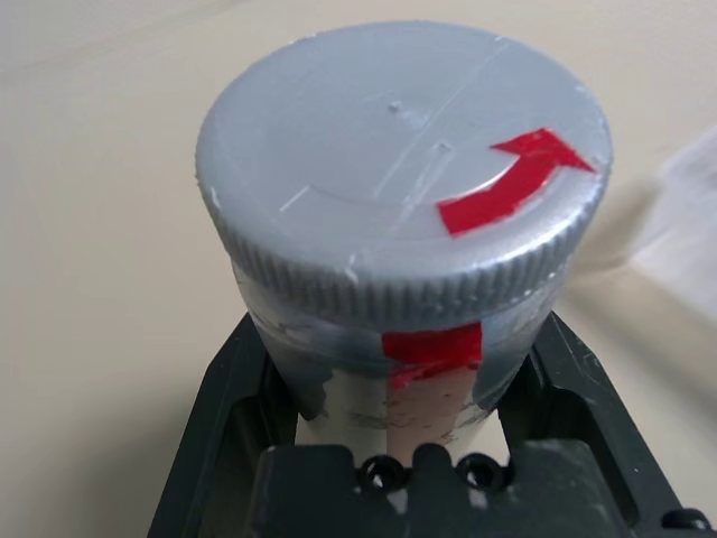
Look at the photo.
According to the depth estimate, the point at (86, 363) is 164 millimetres from the camera.
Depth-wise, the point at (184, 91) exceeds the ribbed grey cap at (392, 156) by 219 millimetres.
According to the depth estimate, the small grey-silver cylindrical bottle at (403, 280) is 51 millimetres from the camera.
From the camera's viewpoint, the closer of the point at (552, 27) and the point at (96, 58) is the point at (96, 58).
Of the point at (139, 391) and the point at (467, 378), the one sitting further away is the point at (139, 391).
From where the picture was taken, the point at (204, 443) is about 74 millimetres away.
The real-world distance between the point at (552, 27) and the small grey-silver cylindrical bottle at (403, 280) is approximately 384 millimetres.
